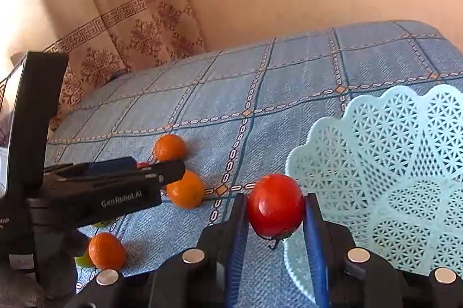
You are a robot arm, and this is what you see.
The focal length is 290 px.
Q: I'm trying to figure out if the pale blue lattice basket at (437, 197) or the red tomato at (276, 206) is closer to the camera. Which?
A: red tomato
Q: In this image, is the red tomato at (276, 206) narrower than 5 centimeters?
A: Yes.
